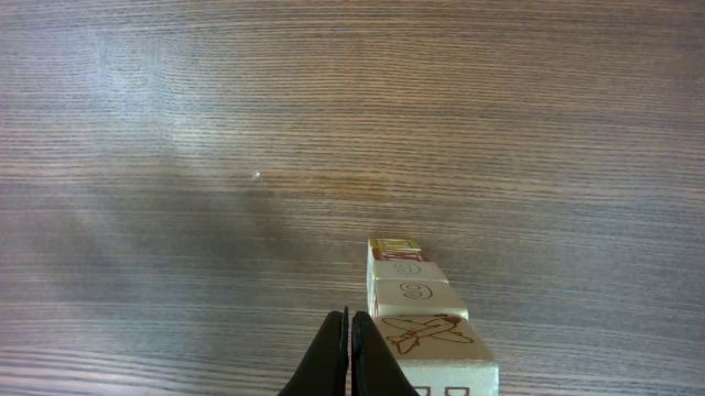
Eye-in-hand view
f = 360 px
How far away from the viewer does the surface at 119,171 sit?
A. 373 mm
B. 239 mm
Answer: B
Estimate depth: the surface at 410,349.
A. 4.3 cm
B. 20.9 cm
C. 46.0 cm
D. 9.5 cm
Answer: D
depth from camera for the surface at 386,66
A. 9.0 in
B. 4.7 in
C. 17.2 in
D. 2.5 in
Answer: A
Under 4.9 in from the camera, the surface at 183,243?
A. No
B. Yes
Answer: A
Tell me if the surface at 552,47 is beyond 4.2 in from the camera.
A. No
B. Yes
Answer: B
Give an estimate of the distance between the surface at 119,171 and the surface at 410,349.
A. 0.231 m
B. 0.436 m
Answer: A
